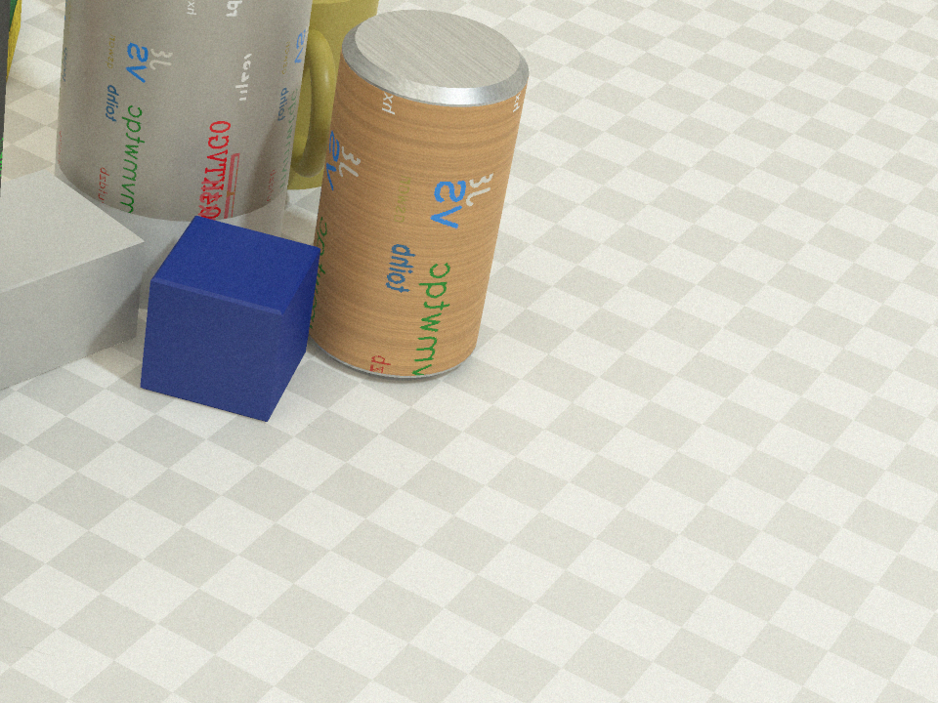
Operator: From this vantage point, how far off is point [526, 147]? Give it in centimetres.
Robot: about 100.4 cm
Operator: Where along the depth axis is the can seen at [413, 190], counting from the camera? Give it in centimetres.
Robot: about 79.2 cm
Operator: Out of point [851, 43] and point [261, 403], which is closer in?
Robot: point [261, 403]
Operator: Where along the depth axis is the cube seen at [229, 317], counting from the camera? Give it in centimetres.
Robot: about 78.7 cm
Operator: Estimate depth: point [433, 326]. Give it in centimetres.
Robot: about 82.7 cm
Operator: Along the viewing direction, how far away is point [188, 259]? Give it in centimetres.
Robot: about 79.9 cm
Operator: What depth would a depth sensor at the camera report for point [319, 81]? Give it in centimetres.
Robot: about 88.2 cm
